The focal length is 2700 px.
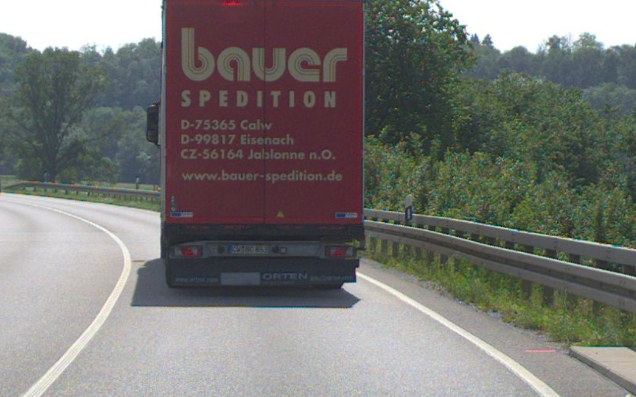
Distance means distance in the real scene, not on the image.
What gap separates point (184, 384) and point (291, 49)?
1426cm

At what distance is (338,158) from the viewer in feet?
110

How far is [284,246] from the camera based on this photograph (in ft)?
111

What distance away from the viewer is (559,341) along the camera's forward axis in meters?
25.1

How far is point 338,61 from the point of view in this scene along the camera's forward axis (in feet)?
110

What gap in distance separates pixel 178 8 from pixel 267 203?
8.65ft

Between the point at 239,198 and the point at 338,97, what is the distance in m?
1.75

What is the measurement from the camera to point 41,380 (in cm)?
2003

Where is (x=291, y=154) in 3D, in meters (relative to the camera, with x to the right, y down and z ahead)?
(-0.33, -0.54, 33.49)

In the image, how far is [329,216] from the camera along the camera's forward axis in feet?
110

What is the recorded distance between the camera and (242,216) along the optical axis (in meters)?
33.6

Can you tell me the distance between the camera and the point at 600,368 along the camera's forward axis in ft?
71.0

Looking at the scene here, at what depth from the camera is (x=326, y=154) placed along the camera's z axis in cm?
3351

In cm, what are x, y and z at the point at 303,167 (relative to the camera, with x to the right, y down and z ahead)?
(-18, -38, 3347)

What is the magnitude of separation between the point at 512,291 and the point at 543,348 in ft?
31.9

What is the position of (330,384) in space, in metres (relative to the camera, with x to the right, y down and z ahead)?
(0.09, 1.35, 19.73)
